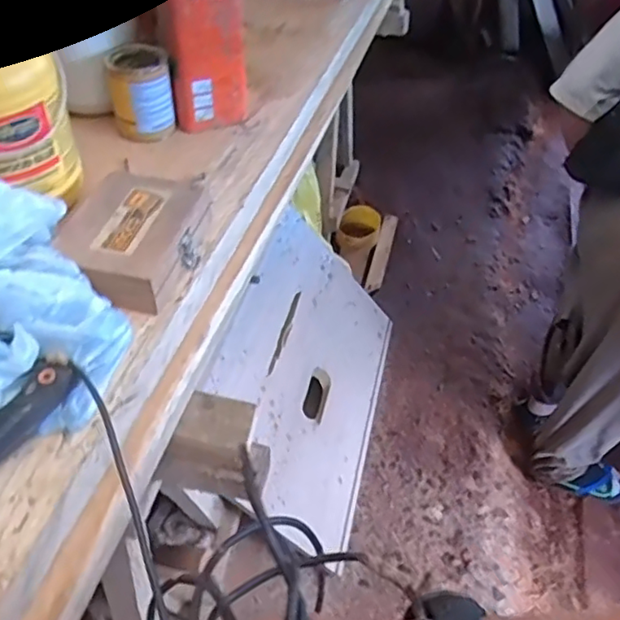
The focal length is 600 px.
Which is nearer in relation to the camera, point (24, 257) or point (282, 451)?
point (24, 257)

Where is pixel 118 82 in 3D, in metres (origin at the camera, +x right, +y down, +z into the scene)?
(-0.252, -0.299, 0.792)

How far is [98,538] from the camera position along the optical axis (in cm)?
51.7

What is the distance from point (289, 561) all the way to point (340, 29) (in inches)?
38.80

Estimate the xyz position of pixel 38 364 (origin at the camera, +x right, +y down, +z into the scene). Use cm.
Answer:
(-23.9, 4.8, 53.0)

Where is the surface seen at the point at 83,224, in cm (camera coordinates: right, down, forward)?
(-24.1, -9.1, 64.1)

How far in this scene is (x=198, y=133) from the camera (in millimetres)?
859

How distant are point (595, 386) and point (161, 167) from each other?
1060 mm

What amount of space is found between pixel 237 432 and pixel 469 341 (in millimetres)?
1296

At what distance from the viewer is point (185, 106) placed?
0.831 m

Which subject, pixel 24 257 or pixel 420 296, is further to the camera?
pixel 420 296

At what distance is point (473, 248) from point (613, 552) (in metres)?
1.003

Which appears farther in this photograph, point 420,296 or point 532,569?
point 420,296

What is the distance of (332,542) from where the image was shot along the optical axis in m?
1.358

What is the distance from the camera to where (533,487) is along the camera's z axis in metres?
1.588

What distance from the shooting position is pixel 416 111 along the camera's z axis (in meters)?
2.258

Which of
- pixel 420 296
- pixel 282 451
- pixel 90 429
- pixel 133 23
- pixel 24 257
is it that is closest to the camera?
pixel 90 429

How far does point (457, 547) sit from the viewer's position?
4.613ft

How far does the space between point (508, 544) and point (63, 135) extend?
131.2 centimetres

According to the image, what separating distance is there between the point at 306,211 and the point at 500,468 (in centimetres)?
86.3

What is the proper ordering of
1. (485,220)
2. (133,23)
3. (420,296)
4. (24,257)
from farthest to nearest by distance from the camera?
1. (485,220)
2. (420,296)
3. (133,23)
4. (24,257)

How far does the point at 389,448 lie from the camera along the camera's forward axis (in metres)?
1.564

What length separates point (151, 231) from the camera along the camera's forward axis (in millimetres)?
632
